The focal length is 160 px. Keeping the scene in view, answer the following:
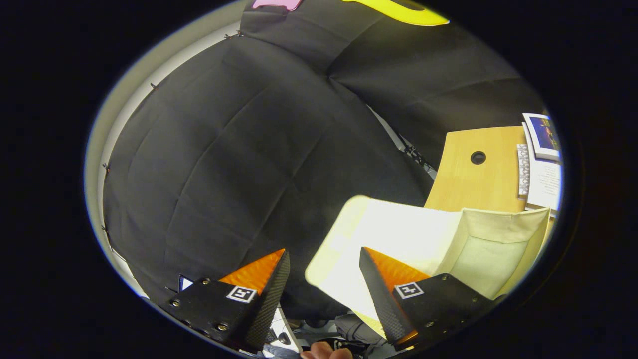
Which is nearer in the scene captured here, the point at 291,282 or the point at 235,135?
the point at 235,135

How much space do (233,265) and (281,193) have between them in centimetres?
45.9

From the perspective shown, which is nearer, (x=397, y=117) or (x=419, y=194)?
(x=397, y=117)

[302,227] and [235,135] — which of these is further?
[302,227]

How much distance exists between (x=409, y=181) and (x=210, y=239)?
1091 millimetres

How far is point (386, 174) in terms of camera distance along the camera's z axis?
819 millimetres

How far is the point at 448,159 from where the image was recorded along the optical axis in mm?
461

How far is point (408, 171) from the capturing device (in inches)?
34.47

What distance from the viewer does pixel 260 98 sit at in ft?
1.849

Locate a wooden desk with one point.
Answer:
[473, 184]

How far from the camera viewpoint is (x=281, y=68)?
0.560m

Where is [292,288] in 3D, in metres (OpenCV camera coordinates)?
(-0.167, 0.604, 0.675)

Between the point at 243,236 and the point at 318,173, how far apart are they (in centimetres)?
44.2

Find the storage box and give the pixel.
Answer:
[478, 249]

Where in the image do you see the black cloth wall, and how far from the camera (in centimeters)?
(239, 164), 57.0 centimeters

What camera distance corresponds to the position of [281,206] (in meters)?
0.647

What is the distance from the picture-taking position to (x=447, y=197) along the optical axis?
39.6cm

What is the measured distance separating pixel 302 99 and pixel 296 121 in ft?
0.409

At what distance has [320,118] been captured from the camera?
0.665 meters

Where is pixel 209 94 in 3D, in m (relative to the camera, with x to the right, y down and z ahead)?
(-0.500, -0.451, 0.461)
